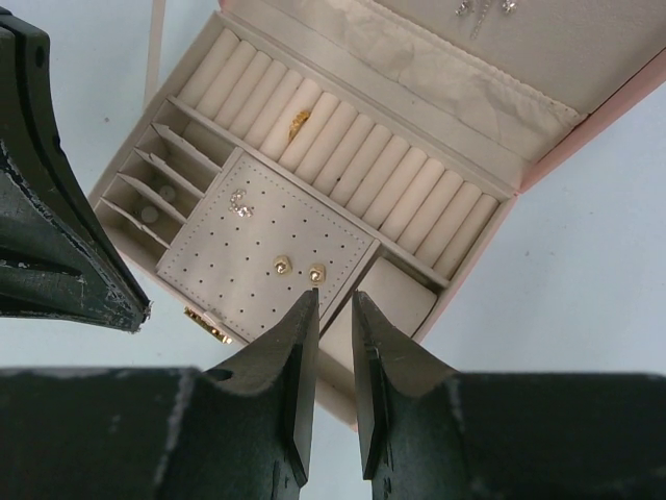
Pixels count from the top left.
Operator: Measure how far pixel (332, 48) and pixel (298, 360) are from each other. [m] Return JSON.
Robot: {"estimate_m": 0.210}
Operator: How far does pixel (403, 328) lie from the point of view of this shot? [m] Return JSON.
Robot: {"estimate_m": 0.239}
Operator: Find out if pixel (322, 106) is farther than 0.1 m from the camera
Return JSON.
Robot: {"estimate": true}
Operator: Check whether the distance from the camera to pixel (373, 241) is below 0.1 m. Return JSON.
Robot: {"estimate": false}
